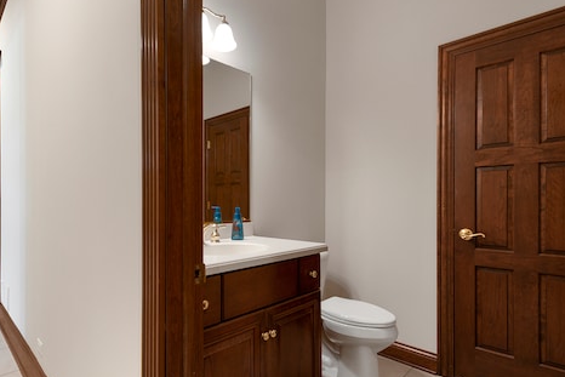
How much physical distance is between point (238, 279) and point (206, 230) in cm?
81

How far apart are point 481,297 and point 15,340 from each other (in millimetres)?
3065

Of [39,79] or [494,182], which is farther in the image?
[494,182]

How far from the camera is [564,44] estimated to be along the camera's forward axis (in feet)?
6.31

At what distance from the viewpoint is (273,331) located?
1.29 m

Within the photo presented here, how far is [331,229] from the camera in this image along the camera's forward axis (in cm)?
274

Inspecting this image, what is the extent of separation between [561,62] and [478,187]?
73 cm

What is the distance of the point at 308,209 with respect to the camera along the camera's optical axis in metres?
2.59

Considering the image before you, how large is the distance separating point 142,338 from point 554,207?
214 centimetres

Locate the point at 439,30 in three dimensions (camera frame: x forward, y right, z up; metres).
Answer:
(2.31, 0.99, 1.01)

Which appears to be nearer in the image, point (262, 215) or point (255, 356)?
point (255, 356)

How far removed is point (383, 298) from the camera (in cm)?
245

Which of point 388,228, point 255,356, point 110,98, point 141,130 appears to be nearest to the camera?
point 141,130

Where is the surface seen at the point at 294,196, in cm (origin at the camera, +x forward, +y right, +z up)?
(247, 7, -7)

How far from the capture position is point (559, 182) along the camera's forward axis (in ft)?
6.28

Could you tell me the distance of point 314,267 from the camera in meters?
1.59

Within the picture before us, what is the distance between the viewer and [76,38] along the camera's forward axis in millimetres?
1241

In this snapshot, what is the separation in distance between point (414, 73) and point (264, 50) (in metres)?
1.03

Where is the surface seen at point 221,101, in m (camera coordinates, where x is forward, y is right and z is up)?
(2.04, -0.40, 0.55)

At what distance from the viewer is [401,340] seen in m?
2.36

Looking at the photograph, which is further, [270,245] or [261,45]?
[261,45]

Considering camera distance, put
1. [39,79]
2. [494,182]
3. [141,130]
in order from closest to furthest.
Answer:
[141,130] → [39,79] → [494,182]

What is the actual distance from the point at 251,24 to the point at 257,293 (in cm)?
179
